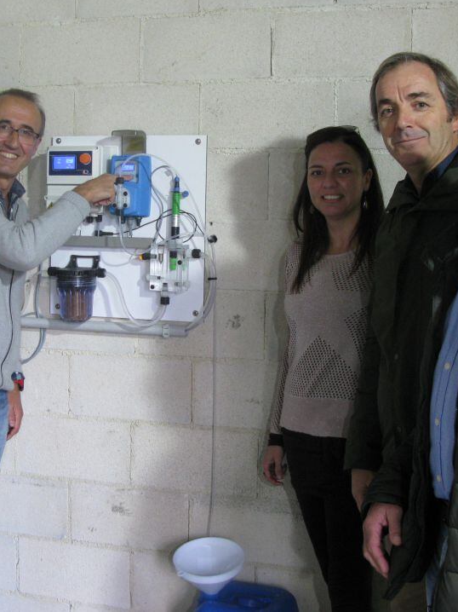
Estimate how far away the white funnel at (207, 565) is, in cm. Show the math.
Edges: (171, 561), (244, 561)
Real size ≈ 23.0 cm
Size in pixels = 244 - 171 = 73 px
Focal length ≈ 650 px
Depth = focal length · real size / size in pixels = 650 · 23.0 / 73 = 204.8 cm
